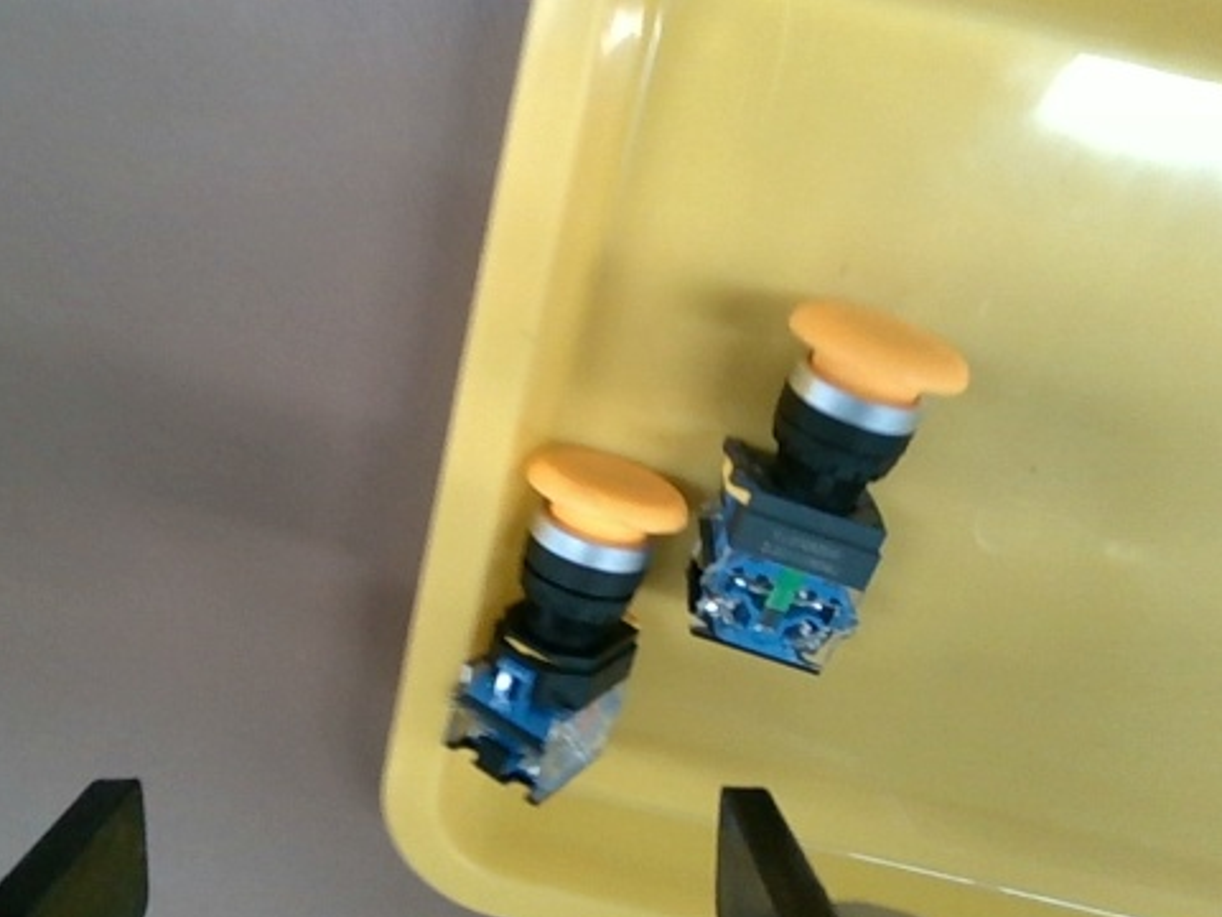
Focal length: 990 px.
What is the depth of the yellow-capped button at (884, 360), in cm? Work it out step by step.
Real size: about 3.7 cm
Edges: (790, 323), (960, 391)
Size in the image = sqrt((960 - 790)^2 + (391 - 323)^2) = 183 px
Depth = focal length * real size / size in the image = 990 * 3.7 / 183 = 20.0 cm
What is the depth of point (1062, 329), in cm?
22.5
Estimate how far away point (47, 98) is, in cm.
23.0
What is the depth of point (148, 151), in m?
0.232
